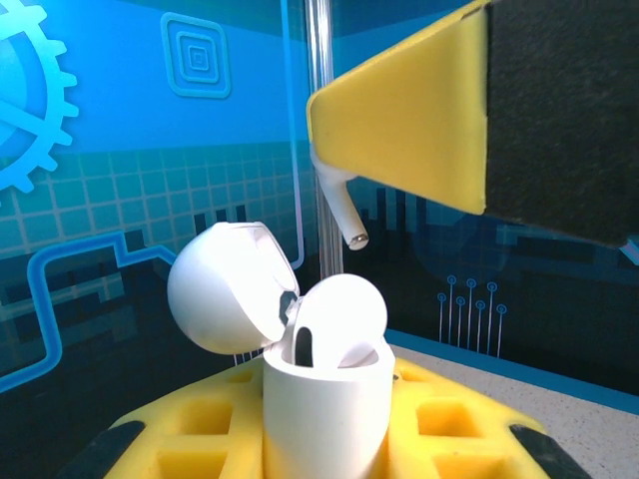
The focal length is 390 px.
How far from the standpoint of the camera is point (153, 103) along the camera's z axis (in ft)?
1.81

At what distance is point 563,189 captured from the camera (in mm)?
73

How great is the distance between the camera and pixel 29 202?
447 millimetres

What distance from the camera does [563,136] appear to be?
0.227ft

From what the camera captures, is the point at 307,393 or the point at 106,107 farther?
the point at 106,107

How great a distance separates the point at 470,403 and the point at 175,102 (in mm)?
612

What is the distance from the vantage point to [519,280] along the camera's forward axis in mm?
658

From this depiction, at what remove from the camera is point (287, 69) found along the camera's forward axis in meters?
0.75

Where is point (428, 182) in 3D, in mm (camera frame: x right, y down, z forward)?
(21, -11, 76)

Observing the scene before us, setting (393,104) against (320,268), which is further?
(320,268)

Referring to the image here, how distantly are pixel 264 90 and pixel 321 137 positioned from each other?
26.62 inches

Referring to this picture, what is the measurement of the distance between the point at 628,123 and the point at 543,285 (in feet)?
2.15

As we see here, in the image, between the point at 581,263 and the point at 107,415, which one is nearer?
the point at 107,415

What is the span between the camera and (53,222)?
18.42 inches

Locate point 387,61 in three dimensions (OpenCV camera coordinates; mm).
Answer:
(13, -33, 73)

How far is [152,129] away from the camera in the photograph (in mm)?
554

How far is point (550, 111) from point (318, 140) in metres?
0.04

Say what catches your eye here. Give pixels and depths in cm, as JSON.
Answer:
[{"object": "domed white lid", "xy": [226, 288], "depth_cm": 5.4}]
